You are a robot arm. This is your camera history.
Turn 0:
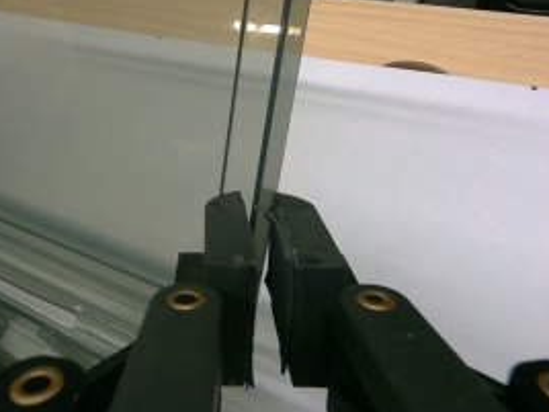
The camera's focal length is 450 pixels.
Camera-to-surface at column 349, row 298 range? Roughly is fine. Around 0.07 metres.
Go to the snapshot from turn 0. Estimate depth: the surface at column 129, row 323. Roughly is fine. 0.13 metres.
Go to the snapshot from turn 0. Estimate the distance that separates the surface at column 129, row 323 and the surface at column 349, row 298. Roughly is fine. Close to 0.08 metres.
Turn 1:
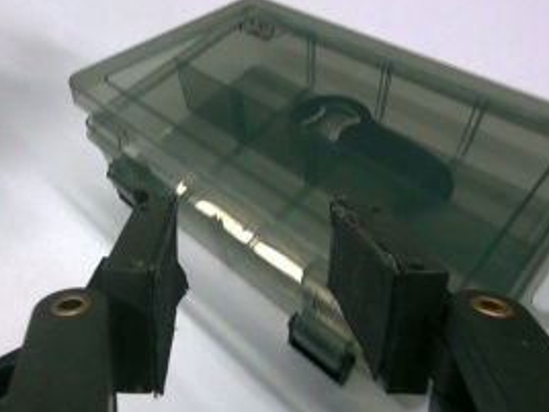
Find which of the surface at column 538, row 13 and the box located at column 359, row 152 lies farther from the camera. I'd go with the surface at column 538, row 13.
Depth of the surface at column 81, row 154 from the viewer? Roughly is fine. Maybe 0.26 metres.
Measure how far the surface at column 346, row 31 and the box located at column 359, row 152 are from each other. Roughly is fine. roughly 0.07 metres
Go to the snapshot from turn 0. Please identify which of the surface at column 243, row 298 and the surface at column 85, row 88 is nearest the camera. The surface at column 243, row 298 is closer to the camera.
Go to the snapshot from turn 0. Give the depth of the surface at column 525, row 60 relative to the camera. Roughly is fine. Somewhere near 0.26 metres.
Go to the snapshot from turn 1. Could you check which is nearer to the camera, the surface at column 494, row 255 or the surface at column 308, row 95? The surface at column 494, row 255 is closer.
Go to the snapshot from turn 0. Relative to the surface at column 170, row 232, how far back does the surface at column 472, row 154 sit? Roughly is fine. My estimate is 0.06 metres.
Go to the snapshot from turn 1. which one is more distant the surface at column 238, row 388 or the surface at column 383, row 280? The farther one is the surface at column 238, row 388.
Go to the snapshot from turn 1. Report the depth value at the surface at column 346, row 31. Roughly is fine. Close to 0.25 metres.
